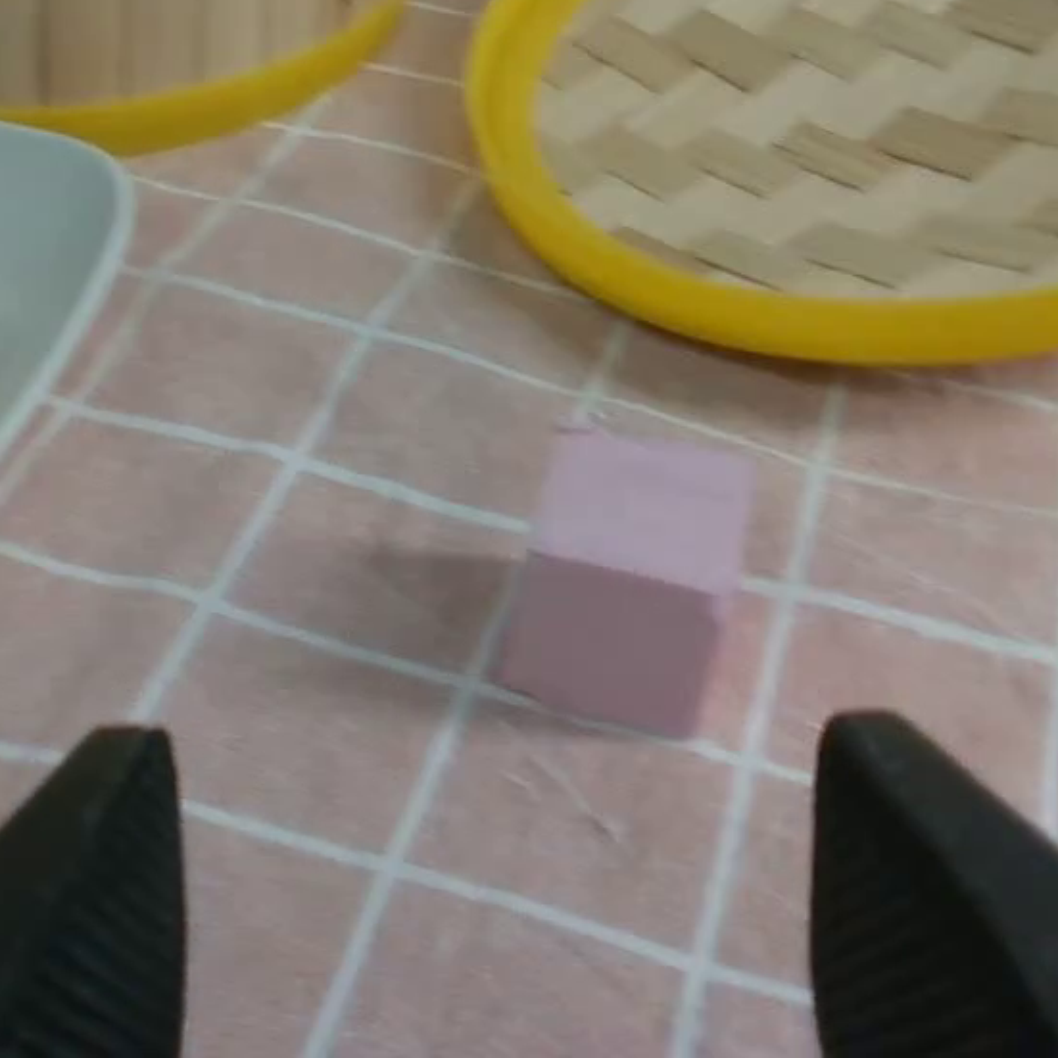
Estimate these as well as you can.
Would a person carrying the pink cube seen at column 648, row 504 over to the plate seen at column 989, row 56 have to move it toward the right or the left side of the photo?
=> Right.
When the pink cube seen at column 648, row 504 is moved to the plate seen at column 989, row 56, is the motion up or down in the image?
=> Up.
If a person carried the pink cube seen at column 648, row 504 to the plate seen at column 989, row 56, would they be moving it farther from the camera or closer to the camera?
=> Farther.
In terms of width, is the pink cube seen at column 648, row 504 smaller than 2 cm? Return a boolean.
=> False
